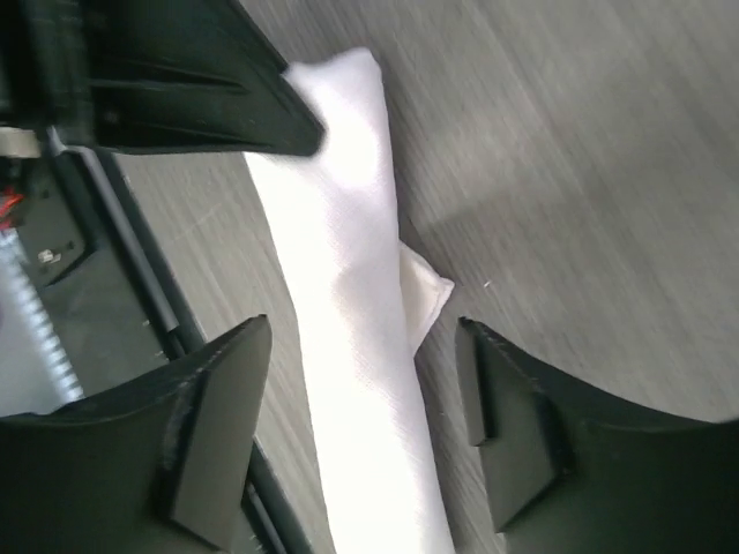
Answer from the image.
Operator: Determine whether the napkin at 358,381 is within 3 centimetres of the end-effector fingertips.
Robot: no
